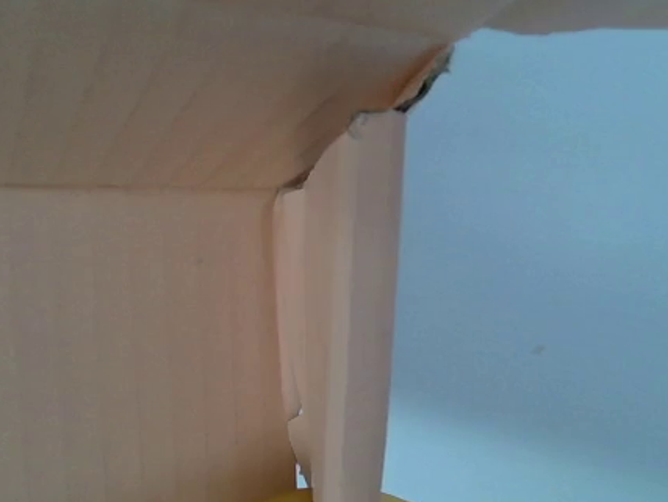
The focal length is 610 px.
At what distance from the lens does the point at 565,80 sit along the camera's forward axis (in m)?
0.398

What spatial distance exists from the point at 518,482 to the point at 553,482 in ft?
0.049

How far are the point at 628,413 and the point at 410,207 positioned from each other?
6.36 inches

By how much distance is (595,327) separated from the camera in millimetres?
306

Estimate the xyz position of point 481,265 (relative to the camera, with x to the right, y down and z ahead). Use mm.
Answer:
(80, 8, 337)

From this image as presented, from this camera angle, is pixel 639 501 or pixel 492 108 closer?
pixel 639 501

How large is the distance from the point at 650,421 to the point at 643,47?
0.248 metres

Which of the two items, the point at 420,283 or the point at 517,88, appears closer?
the point at 420,283

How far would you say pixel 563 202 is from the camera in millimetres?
349

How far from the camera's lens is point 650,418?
0.910 feet

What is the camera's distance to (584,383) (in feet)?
0.956

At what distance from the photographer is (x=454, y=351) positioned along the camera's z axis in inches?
12.29

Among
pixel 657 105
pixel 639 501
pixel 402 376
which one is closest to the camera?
pixel 639 501

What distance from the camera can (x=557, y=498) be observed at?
0.266 m

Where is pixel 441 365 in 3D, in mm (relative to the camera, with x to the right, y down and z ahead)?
(55, 58, 310)

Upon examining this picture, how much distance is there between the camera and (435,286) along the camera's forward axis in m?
0.334
